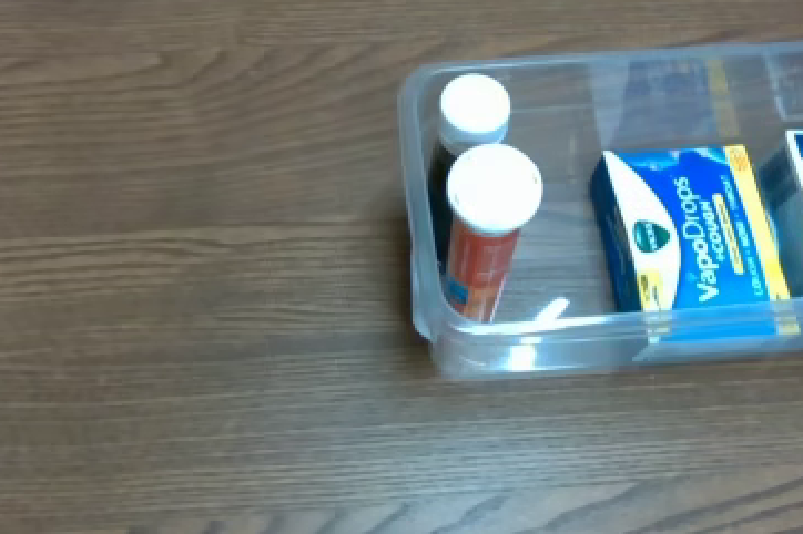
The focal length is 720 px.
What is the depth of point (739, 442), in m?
0.376
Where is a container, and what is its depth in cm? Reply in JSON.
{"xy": [719, 94], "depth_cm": 35.8}
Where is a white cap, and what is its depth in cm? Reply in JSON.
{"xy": [491, 182], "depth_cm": 25.8}
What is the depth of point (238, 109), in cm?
42.6
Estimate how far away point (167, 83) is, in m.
0.430
